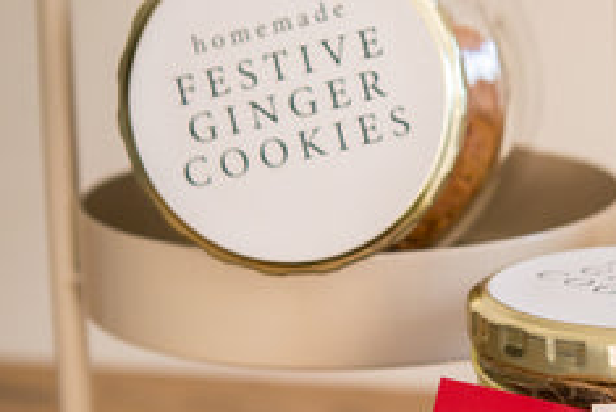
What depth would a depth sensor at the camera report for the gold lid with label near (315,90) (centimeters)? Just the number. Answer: 63.1
